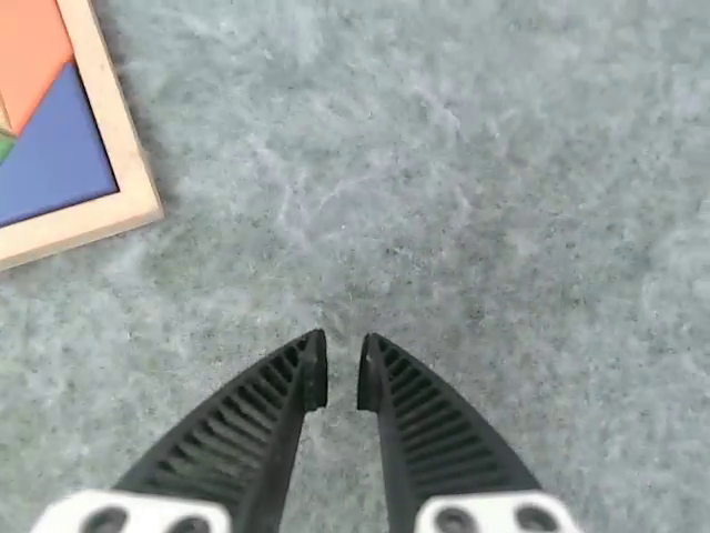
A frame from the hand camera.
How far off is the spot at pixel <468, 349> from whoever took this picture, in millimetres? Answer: Approx. 176 mm
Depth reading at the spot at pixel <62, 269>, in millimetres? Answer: Approx. 169 mm
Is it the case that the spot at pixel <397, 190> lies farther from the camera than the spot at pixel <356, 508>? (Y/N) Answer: Y
